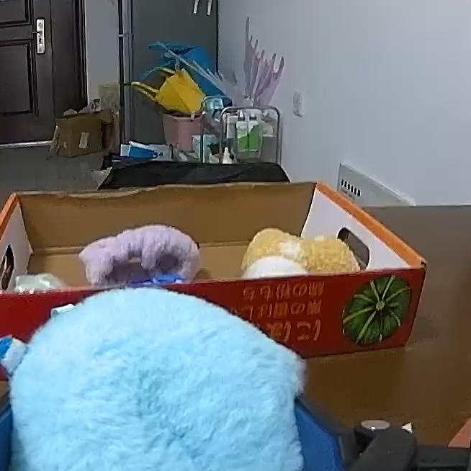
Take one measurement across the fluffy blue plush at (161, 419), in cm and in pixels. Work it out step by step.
Real size ≈ 7.0 cm
Endpoints: (12, 419), (296, 419)
Size in the image = 296 − 12 = 284 px
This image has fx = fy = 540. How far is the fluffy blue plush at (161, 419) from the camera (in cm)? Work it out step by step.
Depth = focal length × real size ÷ size in the image = 540 × 7.0 ÷ 284 = 13.3 cm
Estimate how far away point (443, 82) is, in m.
1.039
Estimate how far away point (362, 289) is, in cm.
36.3
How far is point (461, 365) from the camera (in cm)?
36.5
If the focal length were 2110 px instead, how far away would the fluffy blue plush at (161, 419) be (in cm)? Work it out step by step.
Depth = focal length × real size ÷ size in the image = 2110 × 7.0 ÷ 284 = 52.0 cm
